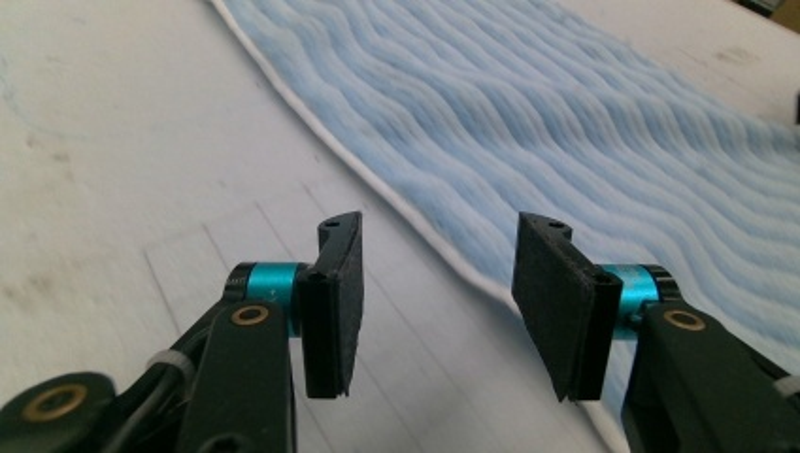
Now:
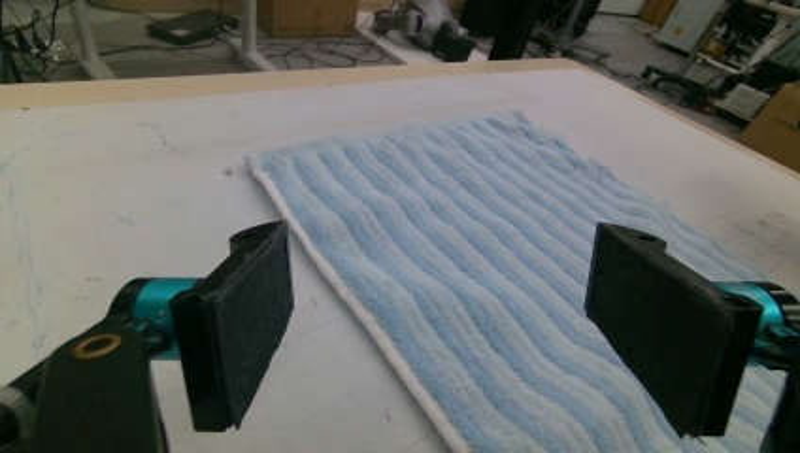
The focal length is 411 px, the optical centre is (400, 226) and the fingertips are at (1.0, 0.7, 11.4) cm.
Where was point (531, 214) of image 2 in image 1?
[479, 41]
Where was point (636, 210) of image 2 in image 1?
[593, 45]
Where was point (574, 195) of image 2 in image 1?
[529, 29]
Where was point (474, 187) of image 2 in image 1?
[424, 16]
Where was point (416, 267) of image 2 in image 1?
[357, 78]
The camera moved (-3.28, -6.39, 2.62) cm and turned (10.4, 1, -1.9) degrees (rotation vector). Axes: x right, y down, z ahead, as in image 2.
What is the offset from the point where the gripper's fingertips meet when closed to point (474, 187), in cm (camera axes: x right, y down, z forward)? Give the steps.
Same point in image 1: (424, 16)
Lens distortion: small
Without the rotation = (424, 16) rotated by (-10.4, -1, 1.9) degrees = (421, 104)
Parallax in y = 104 - 187 = -83 px
Pixels from centre = 104 - 226 = -122 px
Depth = (focal length * move down - pixels from centre * move ahead) / parallax = (411 * (-6.39) - (-122) * 2.62) / (-83) = (-2626.29 - (-319.64)) / (-83) = -2306.65 / (-83) = 27.8 cm
Right of the camera = (x - centre x) * depth / focal length = (474 - 400) * 27.8 / 411 = 5.0 cm
Down from the camera = (y - centre y) * depth / focal length = (187 - 226) * 27.8 / 411 = -2.6 cm
Offset = (right, down, depth) - fingertips = (5.0, -2.6, 27.8) - (1.0, 0.7, 11.4) = (4.0, -3.3, 16.4) cm
Between the fingers? no
